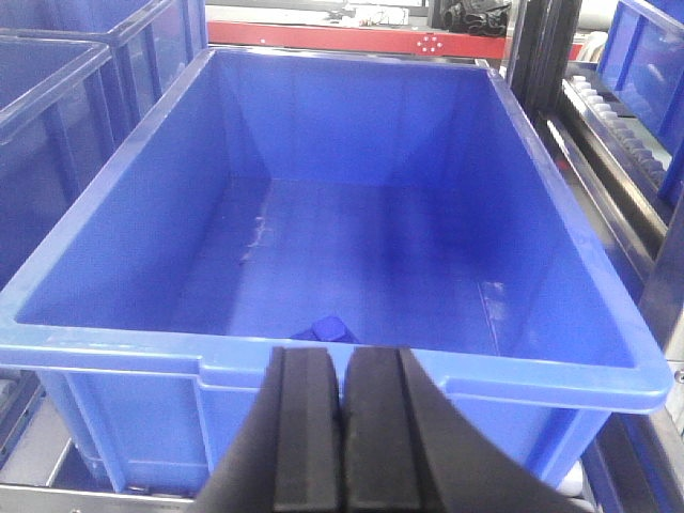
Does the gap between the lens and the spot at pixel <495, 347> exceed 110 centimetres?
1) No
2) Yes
1
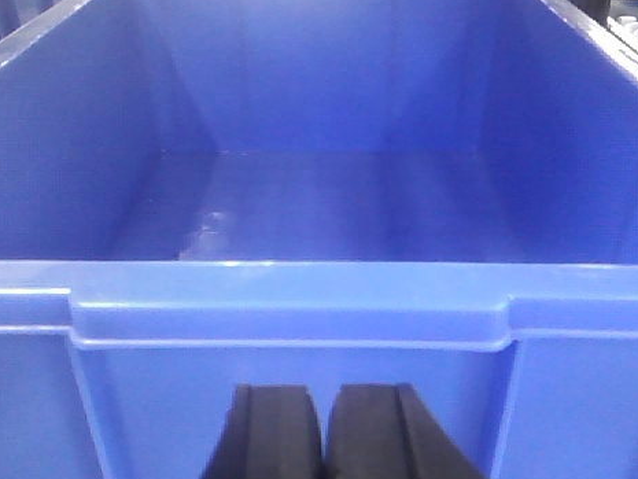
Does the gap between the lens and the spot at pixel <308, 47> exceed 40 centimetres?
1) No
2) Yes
2
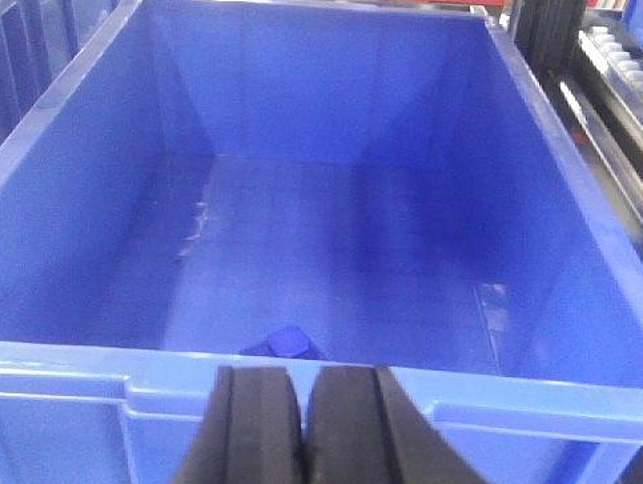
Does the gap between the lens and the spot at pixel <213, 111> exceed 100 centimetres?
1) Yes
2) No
2
